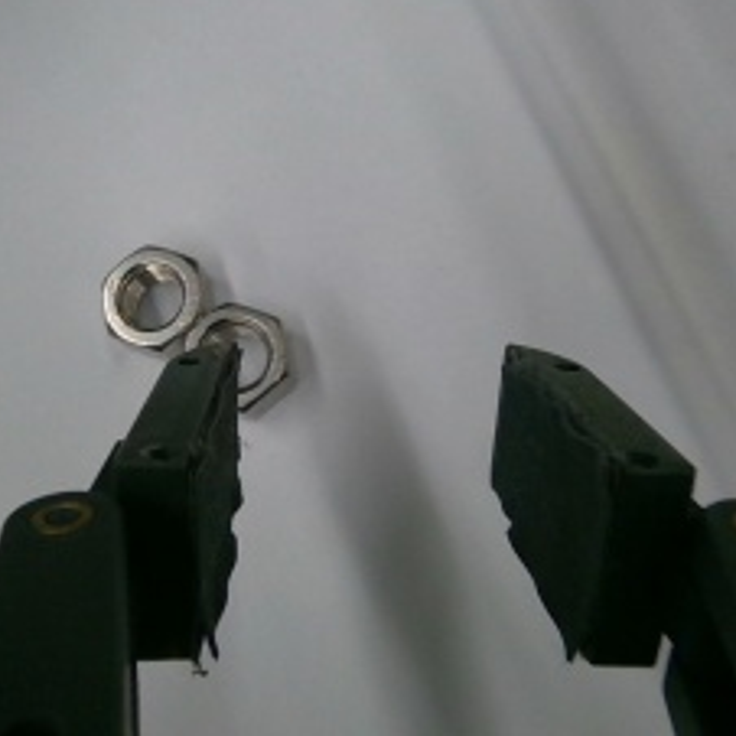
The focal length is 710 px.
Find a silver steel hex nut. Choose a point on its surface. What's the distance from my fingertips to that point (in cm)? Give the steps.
Where the fingertips would meet: pixel (354, 386), depth ≈ 11.2 cm
Silver steel hex nut: pixel (154, 268), depth ≈ 15.9 cm
Ahead = object depth - fingertip depth = 15.9 - 11.2 = 4.7 cm
Right of the fingertips ≈ -4.1 cm
Down from the fingertips ≈ -2.4 cm
Distance = √(ahead² + right² + down²) = √(4.7² + (-4.1)² + (-2.4)²) = 6.7 cm
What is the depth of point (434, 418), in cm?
14.8
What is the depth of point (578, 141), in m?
0.158
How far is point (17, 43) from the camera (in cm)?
18.2
